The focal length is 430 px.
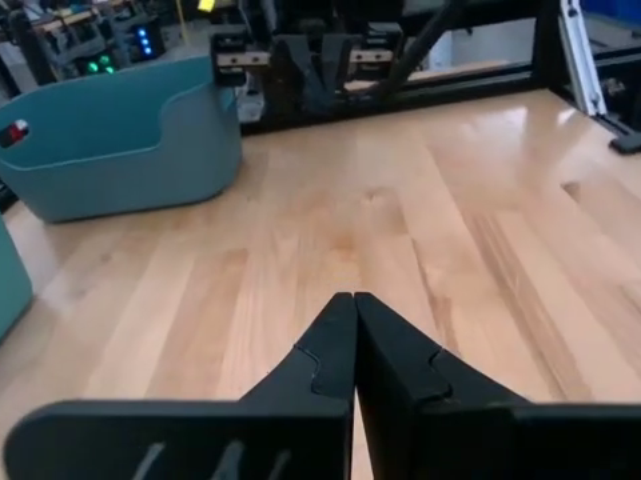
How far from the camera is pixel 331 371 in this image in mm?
67

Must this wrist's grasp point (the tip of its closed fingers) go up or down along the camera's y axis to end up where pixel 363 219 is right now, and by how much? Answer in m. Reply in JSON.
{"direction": "up", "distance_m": 0.039}

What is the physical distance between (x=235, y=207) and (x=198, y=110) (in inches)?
4.09

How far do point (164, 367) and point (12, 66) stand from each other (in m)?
5.132

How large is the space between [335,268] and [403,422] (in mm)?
277

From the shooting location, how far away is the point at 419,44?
1.838 feet

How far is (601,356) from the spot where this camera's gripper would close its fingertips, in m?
0.201

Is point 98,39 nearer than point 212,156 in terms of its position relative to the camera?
No

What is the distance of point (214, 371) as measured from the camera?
27.7 centimetres

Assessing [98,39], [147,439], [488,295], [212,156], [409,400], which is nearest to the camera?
[147,439]

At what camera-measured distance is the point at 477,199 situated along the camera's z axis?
1.284 feet

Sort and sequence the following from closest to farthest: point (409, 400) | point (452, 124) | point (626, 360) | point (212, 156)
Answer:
point (409, 400)
point (626, 360)
point (212, 156)
point (452, 124)

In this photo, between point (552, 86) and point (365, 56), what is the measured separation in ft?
0.990

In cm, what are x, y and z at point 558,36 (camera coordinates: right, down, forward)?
(29.7, -25.4, 54.2)

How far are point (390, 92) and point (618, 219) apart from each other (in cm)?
35.4

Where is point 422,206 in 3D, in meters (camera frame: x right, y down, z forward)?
(0.093, -0.031, 0.398)

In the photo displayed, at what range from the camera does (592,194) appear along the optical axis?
1.212ft

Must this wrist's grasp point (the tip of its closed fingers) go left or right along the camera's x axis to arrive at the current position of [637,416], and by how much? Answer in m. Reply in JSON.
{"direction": "right", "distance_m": 0.017}

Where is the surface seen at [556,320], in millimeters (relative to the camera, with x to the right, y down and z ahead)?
(144, 49, 264)

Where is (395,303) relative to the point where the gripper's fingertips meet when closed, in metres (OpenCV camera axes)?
(0.044, 0.024, 0.191)

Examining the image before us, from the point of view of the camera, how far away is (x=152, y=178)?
0.447m

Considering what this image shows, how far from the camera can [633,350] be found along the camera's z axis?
0.239 meters

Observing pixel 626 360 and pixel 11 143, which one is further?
pixel 11 143

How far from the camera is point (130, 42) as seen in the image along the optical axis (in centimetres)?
448.9

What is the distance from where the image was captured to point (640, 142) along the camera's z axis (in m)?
0.413

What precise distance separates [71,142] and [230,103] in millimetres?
270

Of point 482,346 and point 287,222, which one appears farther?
point 287,222
